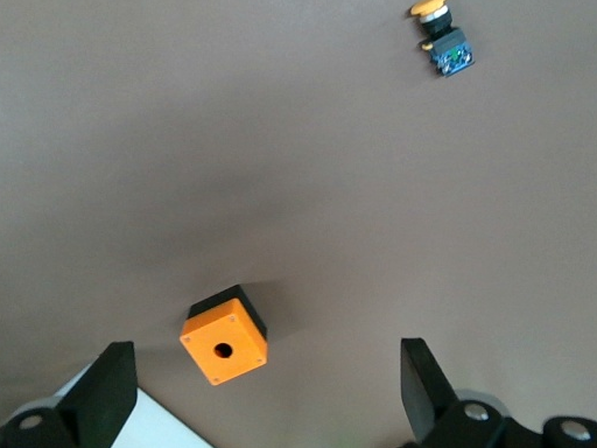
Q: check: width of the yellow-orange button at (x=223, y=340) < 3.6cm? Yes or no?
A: no
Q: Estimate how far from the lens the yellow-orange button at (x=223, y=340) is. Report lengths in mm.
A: ~507mm
